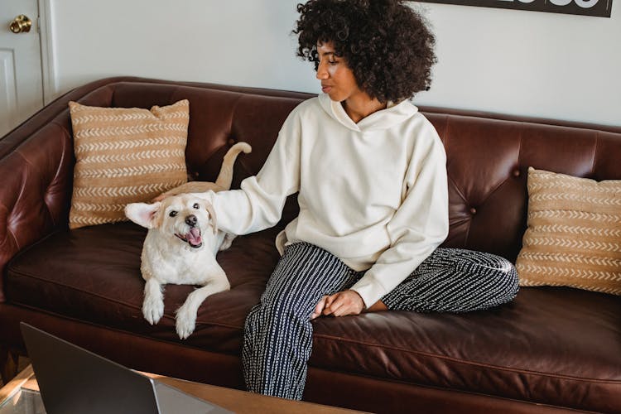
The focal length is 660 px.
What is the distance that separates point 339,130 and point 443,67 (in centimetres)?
74

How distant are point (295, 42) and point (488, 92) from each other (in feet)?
2.57

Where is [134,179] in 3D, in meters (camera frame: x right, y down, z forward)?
(-0.61, -0.10, 2.27)

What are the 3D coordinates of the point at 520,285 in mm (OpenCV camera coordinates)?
(659, 245, 2066)

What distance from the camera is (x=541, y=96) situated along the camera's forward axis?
2486 millimetres

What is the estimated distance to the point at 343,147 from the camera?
199cm

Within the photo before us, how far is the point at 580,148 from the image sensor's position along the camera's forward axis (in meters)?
2.22

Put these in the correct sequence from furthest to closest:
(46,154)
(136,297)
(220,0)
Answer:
1. (220,0)
2. (46,154)
3. (136,297)

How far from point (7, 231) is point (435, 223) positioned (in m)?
1.31

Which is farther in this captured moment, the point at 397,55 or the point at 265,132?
the point at 265,132

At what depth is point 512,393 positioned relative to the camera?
5.55 ft

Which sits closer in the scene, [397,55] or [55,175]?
[397,55]

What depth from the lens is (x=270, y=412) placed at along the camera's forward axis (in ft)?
4.30

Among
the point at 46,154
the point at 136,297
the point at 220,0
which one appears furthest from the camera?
the point at 220,0

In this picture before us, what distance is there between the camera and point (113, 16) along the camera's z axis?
2754mm

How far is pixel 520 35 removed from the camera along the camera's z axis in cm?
245

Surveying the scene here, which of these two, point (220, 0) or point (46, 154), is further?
point (220, 0)

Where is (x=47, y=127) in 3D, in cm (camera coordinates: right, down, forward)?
(-92, -28, 230)

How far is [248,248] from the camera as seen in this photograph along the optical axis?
7.23 feet

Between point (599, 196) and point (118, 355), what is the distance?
5.04 ft

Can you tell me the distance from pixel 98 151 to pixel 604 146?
172 centimetres

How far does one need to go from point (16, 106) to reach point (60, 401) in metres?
2.09

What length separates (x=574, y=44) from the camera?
2.42 metres
